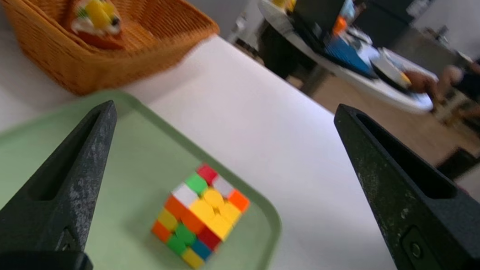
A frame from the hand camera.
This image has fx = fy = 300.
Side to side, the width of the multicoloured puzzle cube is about seventy-seven millimetres.
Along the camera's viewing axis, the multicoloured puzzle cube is two hundred forty-three millimetres out.
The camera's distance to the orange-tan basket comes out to five hundred thirty-two millimetres.
